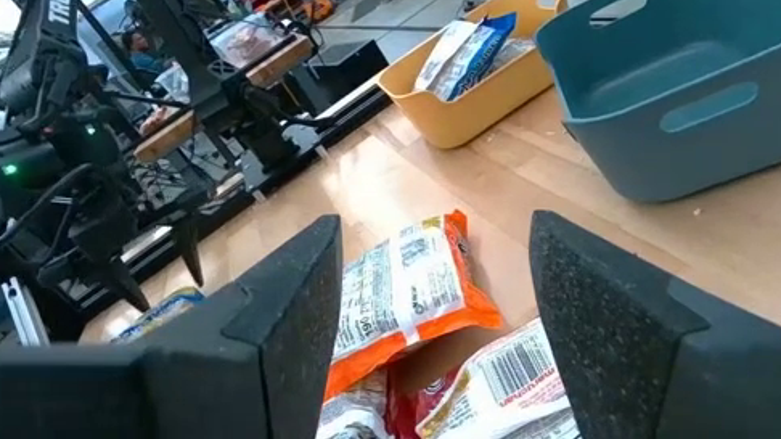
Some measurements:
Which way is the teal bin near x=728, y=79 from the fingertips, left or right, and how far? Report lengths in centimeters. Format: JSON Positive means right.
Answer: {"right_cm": 16.4}
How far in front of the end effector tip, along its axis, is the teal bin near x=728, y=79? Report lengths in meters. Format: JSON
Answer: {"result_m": 0.164}
